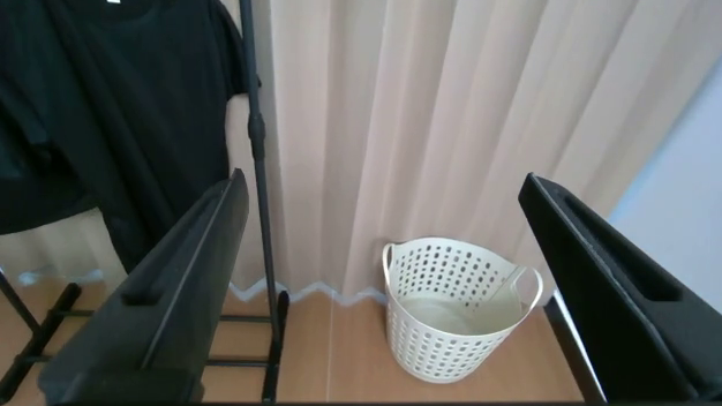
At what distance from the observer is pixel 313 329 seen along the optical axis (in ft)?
4.278

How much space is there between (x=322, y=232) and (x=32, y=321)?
3.046 feet

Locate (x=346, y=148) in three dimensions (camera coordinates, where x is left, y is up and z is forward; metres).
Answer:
(0.037, 0.146, 1.003)

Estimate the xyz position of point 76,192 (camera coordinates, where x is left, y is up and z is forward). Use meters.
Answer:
(0.585, 0.023, 0.753)

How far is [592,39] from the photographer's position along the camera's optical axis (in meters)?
0.830

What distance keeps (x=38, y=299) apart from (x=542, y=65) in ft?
5.736

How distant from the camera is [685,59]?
851 mm

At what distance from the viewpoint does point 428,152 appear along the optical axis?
39.28 inches

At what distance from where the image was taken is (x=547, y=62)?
0.860 metres

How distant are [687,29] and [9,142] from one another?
1.356m

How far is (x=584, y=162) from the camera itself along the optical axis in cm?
105.4

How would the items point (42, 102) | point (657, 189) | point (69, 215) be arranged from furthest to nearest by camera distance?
point (657, 189) > point (69, 215) > point (42, 102)

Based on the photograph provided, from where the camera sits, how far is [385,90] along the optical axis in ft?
2.880

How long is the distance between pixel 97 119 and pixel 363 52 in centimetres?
55.6

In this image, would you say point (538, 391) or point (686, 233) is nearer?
point (686, 233)

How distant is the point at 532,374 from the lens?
1.243 m

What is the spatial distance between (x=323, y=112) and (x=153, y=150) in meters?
0.417

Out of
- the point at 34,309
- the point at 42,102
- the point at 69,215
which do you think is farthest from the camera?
the point at 34,309

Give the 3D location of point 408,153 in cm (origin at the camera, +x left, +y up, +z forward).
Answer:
(-13.1, 13.2, 101.6)

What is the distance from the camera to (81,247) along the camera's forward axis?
1.228 meters

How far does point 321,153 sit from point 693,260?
962 millimetres

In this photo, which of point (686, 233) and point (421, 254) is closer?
point (686, 233)

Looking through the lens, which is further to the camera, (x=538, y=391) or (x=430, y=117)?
(x=538, y=391)
